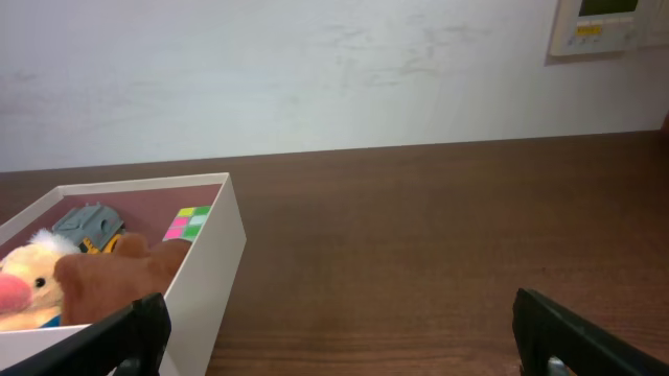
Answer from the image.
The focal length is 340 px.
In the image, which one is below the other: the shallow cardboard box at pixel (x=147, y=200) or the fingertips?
the fingertips
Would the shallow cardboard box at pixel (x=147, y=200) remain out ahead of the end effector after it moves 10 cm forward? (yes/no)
yes
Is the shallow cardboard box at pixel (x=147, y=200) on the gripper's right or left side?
left
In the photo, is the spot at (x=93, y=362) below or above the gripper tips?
below
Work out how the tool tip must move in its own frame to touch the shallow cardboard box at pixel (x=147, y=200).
left by 20.7 cm, down by 9.9 cm and forward by 26.3 cm
